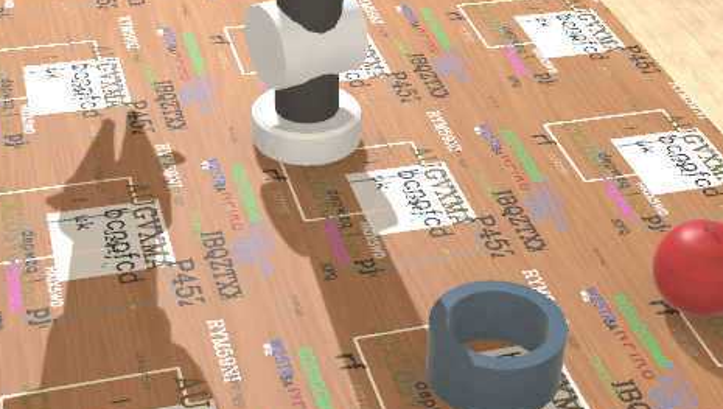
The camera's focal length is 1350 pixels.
**Question:** Guess how far pixel x=484, y=305 is from the lens. Reply in plain English.
**Answer:** Its depth is about 101.4 cm.

**Question:** Judging by depth only, is pixel x=325, y=98 nearer to the viewer than pixel x=383, y=48?
**Answer:** Yes.

**Question:** Depth to pixel x=142, y=339, please. Reply in plain English.
**Answer:** About 102.7 cm from the camera.

**Question:** Give me the depth of pixel x=709, y=299. Reply in plain English.
**Answer:** Roughly 102.3 cm from the viewpoint.

**Question:** Is pixel x=125, y=210 nearer than 200 cm to the camera or not?
**Answer:** Yes.

